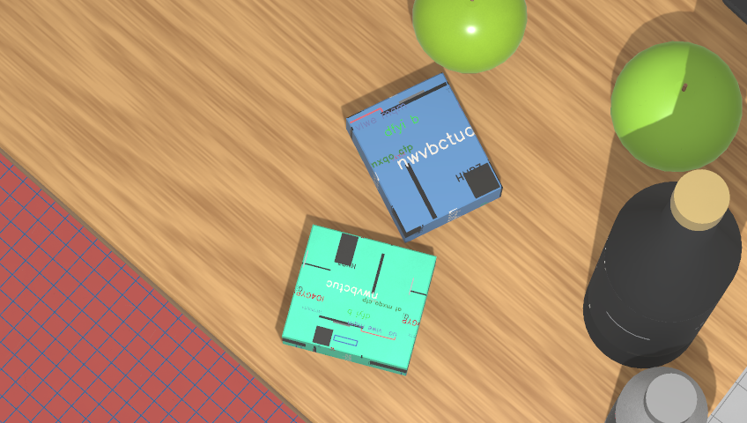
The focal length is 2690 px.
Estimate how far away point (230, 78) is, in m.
1.767
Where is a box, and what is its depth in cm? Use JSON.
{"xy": [424, 157], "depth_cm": 172.8}
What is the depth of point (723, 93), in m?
1.694
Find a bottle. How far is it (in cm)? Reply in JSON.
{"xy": [662, 270], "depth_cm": 151.7}
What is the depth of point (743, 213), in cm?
174.9
